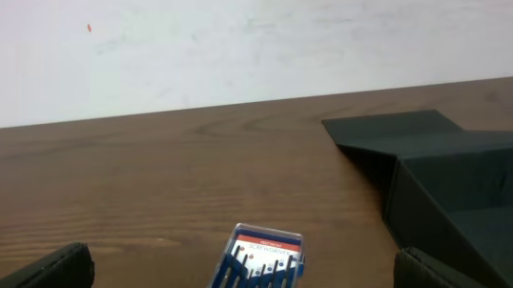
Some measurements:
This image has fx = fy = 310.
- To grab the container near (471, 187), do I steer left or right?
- Right.
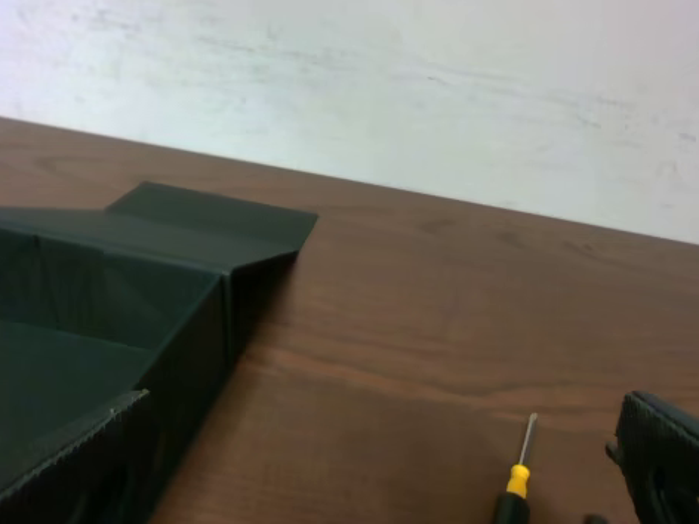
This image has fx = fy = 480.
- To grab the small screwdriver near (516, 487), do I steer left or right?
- Right.
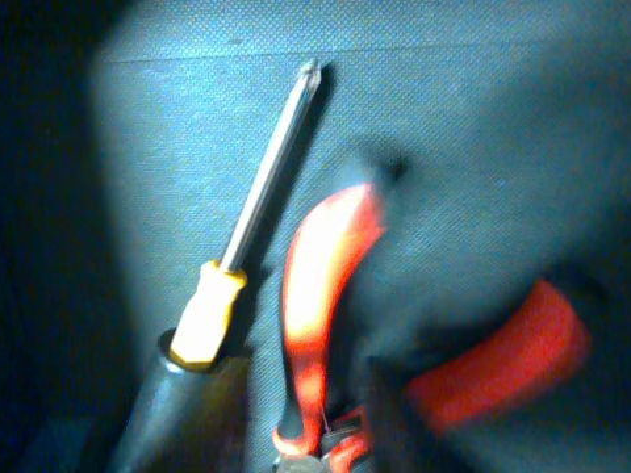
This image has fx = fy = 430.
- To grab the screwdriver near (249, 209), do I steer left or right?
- Left.
